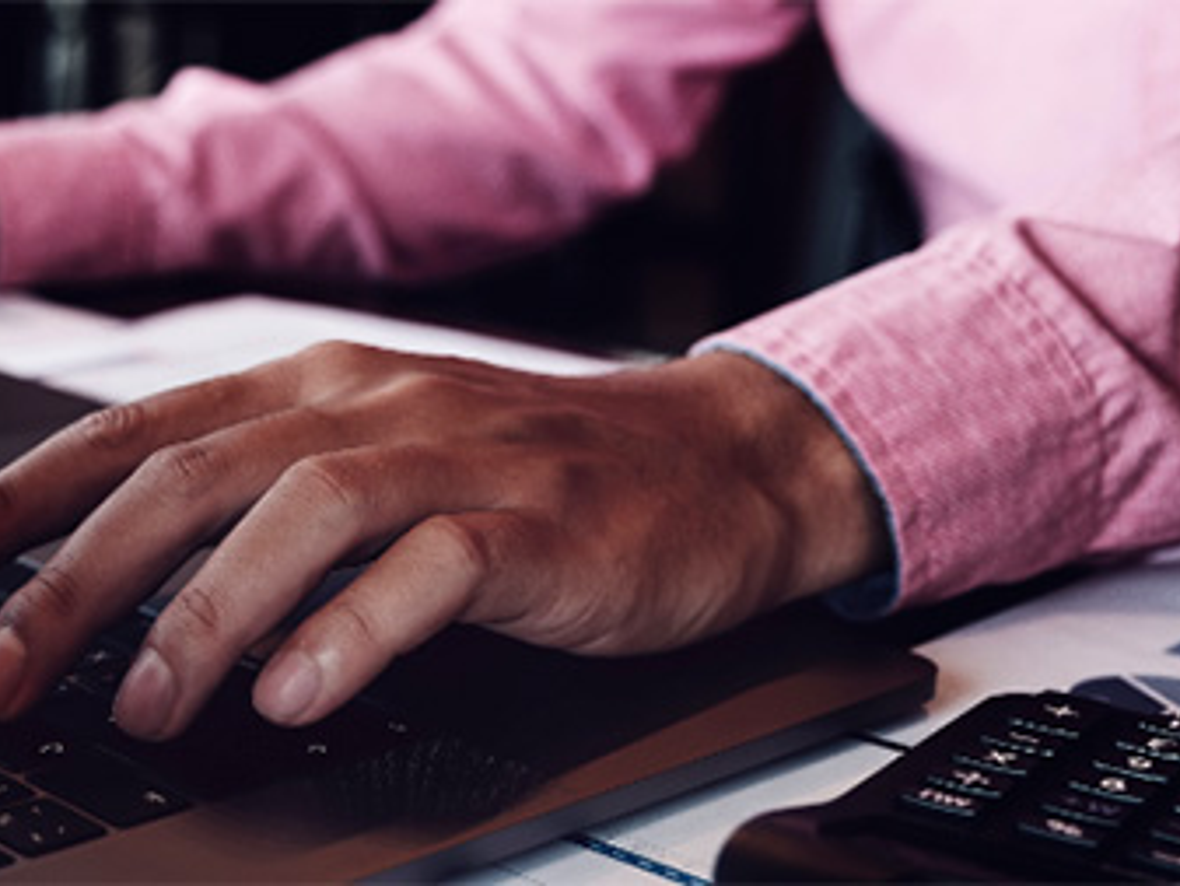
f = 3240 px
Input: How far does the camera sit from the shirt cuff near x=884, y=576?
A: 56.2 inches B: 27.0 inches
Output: B
